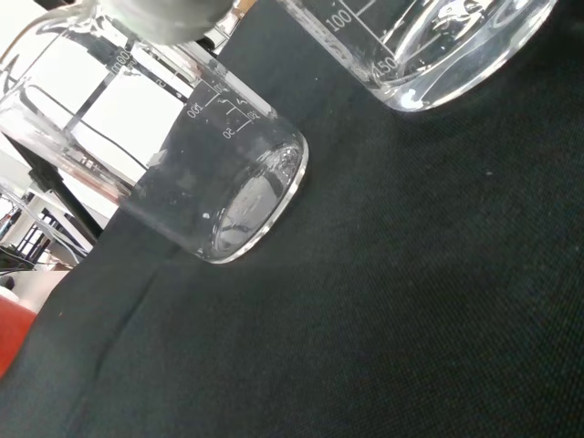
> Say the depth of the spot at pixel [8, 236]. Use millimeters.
1997
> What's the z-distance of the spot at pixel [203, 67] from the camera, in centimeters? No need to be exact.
19
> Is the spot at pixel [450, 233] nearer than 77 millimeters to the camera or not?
No.
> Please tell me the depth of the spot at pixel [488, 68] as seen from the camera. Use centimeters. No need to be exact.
15
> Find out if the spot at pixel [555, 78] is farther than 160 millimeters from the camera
No.
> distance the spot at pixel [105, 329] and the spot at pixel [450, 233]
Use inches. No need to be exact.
9
